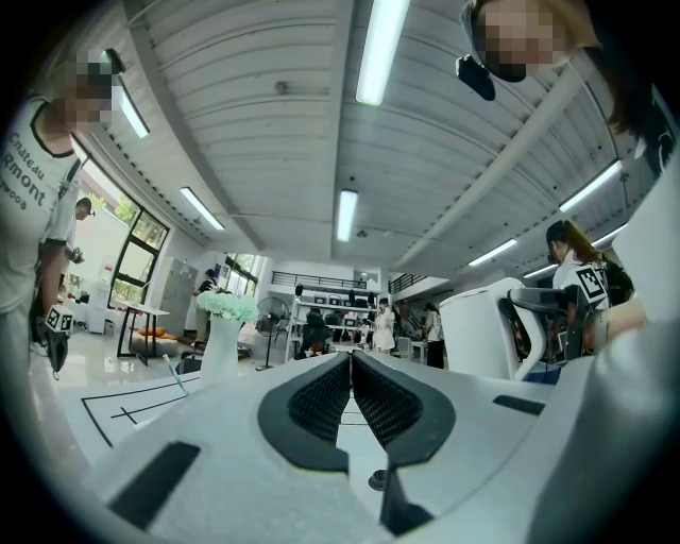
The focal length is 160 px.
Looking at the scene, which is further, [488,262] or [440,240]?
[488,262]

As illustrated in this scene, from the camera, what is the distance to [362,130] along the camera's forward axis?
4.518 ft

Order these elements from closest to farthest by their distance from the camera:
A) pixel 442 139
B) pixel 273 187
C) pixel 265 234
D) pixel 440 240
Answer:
1. pixel 442 139
2. pixel 273 187
3. pixel 440 240
4. pixel 265 234

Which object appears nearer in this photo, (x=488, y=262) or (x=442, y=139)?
(x=442, y=139)

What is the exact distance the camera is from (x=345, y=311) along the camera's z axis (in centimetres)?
342.1

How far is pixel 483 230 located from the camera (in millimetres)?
2578

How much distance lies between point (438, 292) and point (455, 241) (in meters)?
3.02

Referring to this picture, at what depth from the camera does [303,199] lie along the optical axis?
2.48 meters

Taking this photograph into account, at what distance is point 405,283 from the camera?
5938 mm

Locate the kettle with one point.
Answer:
(482, 329)

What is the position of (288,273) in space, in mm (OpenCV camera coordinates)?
(-1809, 57, 5128)

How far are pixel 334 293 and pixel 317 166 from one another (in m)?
2.50

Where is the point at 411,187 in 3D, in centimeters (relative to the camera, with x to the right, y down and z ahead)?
(97.8, -121.2, 204.8)

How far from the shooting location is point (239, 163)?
1.76 meters

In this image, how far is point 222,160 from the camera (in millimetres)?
1690

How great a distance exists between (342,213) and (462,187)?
5.926ft

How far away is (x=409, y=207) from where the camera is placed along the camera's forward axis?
2445 millimetres

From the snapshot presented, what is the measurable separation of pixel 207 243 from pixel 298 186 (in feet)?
12.05
